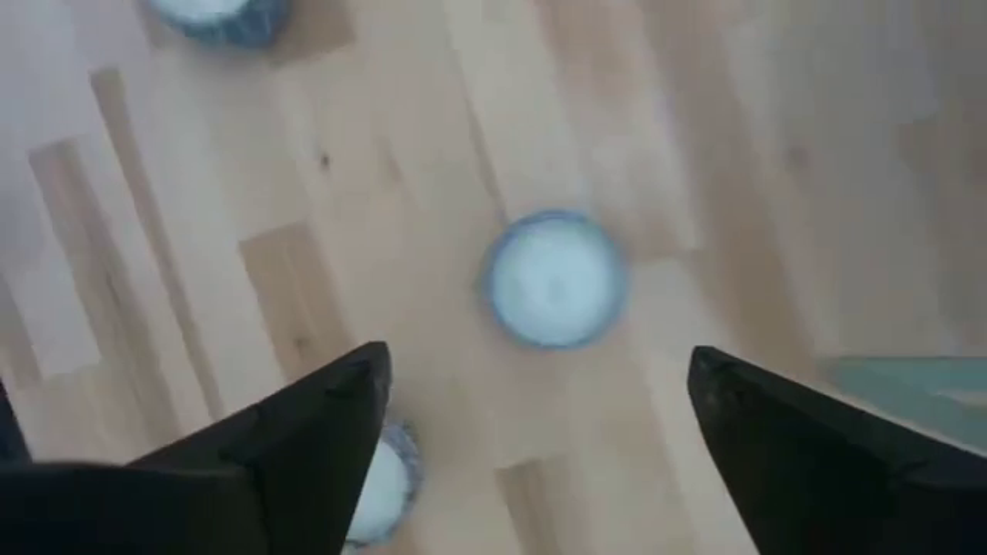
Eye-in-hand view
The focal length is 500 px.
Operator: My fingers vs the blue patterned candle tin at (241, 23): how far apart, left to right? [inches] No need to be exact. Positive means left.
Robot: 5
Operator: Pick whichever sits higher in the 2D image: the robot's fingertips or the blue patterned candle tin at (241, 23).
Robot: the blue patterned candle tin at (241, 23)
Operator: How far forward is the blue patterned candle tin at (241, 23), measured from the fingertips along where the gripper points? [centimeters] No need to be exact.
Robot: 15
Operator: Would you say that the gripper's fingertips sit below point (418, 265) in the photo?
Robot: yes
